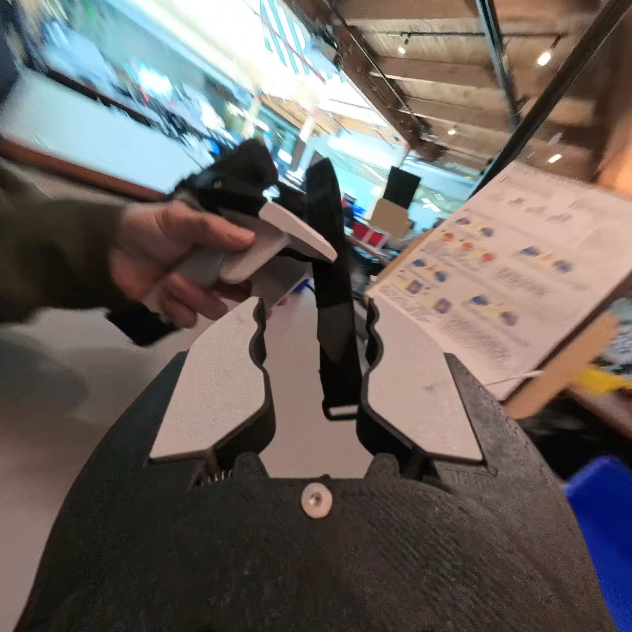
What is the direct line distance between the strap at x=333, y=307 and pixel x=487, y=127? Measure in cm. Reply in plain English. ~666.1 centimetres
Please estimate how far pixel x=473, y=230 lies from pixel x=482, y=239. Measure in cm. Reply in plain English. It's about 2.7 centimetres.
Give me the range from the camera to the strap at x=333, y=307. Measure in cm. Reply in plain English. It's 15.4 centimetres away.
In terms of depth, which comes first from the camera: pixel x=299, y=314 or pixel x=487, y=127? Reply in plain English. Pixel x=299, y=314.
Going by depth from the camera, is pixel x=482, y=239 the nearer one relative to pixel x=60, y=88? Yes.
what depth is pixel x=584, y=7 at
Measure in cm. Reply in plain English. 233.6 centimetres or so.
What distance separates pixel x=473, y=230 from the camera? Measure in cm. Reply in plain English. It's 52.1 centimetres away.
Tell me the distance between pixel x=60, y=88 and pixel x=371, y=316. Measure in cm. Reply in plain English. About 193.0 centimetres.
